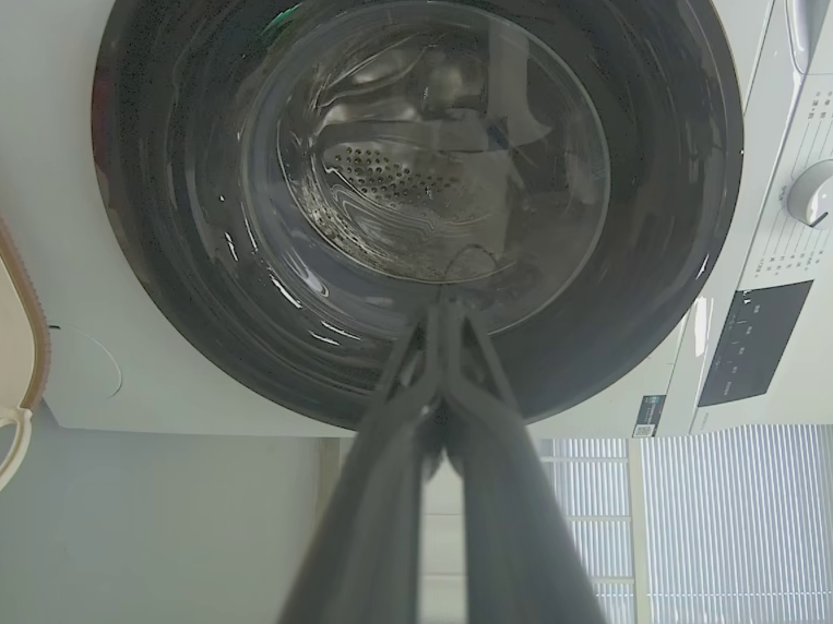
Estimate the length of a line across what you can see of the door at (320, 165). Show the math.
Actual span ≈ 49.1 cm
Edges: (95, 165), (739, 165)
Apparent span = 739 - 95 = 644 px
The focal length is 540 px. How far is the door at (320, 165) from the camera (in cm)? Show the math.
Distance from the camera = focal length * actual span / apparent span = 540 * 49.1 / 644 = 41.2 cm
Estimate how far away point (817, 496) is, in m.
1.73
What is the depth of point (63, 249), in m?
0.49
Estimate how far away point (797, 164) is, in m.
0.45
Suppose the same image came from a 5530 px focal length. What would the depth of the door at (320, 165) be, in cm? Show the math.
Distance from the camera = focal length * actual span / apparent span = 5530 * 49.1 / 644 = 421.6 cm
